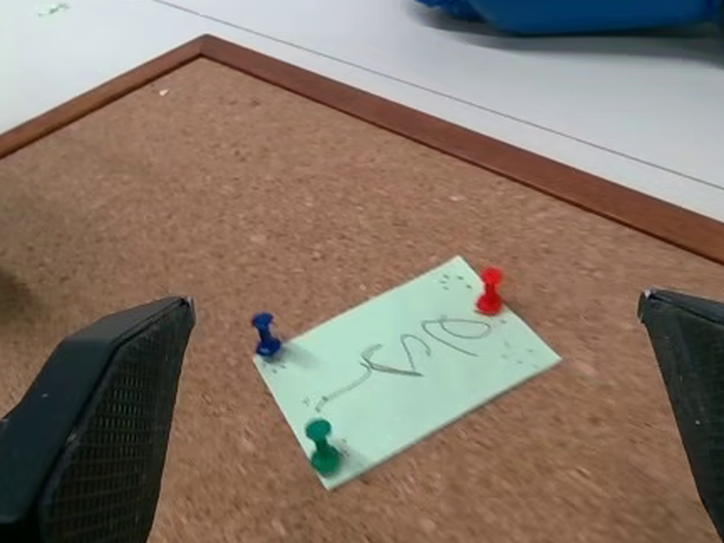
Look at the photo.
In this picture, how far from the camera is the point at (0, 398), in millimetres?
198mm
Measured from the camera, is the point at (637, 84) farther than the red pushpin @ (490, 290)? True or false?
true
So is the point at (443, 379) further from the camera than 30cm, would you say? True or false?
false
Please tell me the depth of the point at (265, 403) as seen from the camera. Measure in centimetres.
19.0cm
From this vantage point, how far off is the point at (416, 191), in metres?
0.256m
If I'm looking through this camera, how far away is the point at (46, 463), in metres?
0.060m
